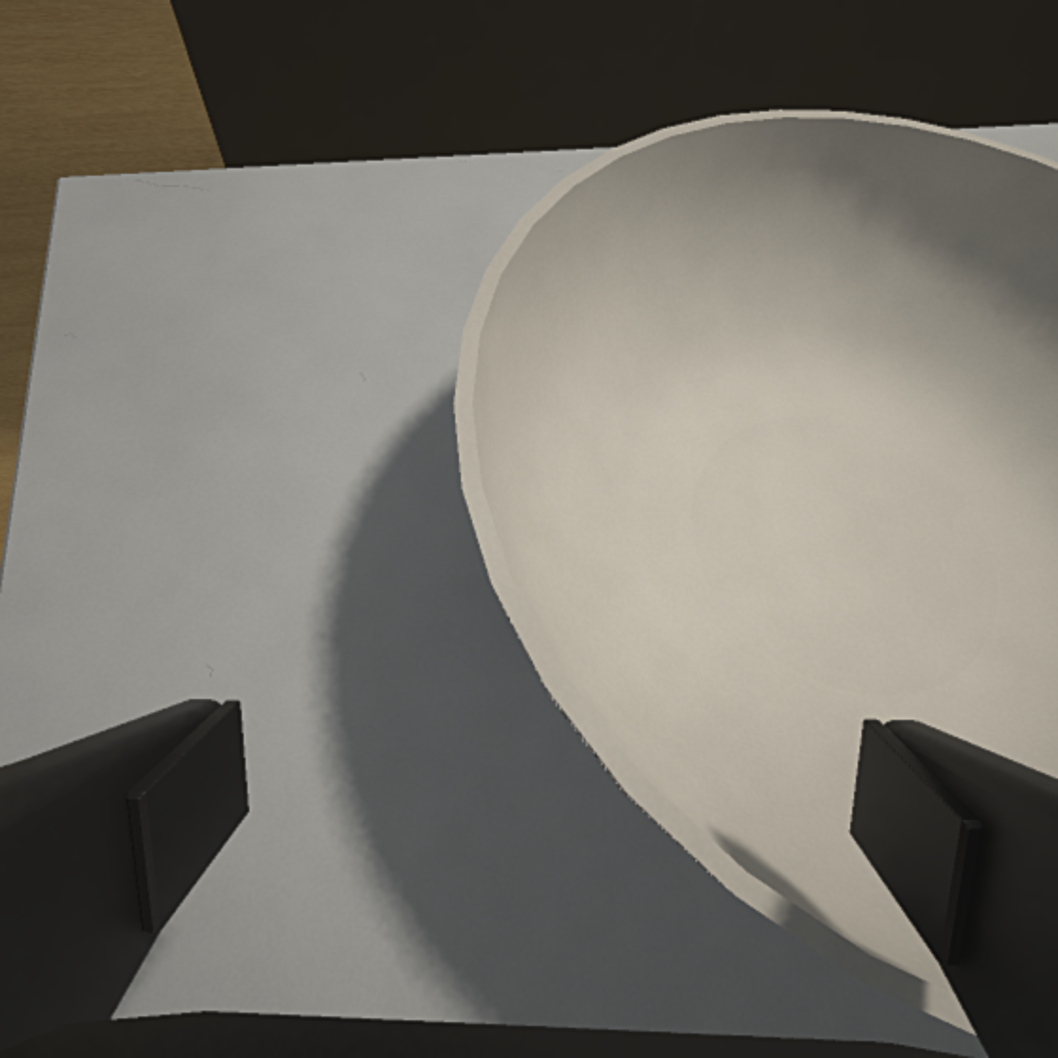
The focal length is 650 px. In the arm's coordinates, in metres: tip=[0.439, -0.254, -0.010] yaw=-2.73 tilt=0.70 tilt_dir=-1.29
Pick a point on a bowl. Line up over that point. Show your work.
Bowl: pixel (779, 482)
Where the gripper would land, going straight down: (517, 804)
Gap right in the image: about 0.062 m
Gap up in the image: about 0.077 m
Image right, in the arm's axes = (cos(yaw), sin(yaw)) = (cos(-2.73), sin(-2.73)) = (-0.916, -0.400)
Image up, in the arm's axes = (-sin(yaw), cos(yaw)) = (0.400, -0.916)
Move = gap right * image right + gap up * image up = 0.062 * (-0.916, -0.400) + 0.077 * (0.400, -0.916) = (-0.026, -0.095) m
New position = tip + move = (0.439, -0.254) + (-0.026, -0.095) = (0.413, -0.349) m
Length of the move = sqrt((-0.026)^2 + (-0.095)^2) = 0.098 m
Lined up to begin with (within 0.02 m)? 0.098 >= 0.02, so no
